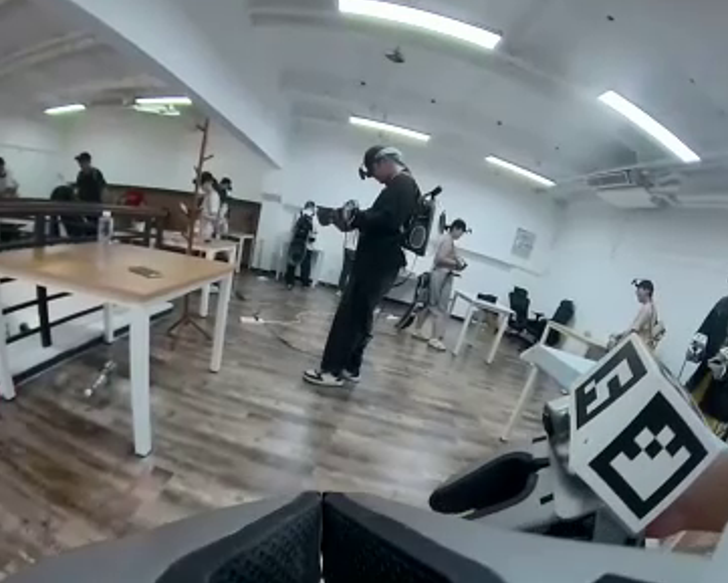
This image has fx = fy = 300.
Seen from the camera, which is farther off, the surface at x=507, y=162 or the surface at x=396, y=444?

the surface at x=507, y=162

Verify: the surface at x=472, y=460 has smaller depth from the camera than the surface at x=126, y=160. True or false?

true

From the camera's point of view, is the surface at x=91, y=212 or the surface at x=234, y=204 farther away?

the surface at x=234, y=204

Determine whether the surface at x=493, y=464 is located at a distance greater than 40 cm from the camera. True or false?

false

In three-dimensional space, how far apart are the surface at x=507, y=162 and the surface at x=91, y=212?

529 cm

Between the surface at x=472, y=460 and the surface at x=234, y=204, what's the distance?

574 cm

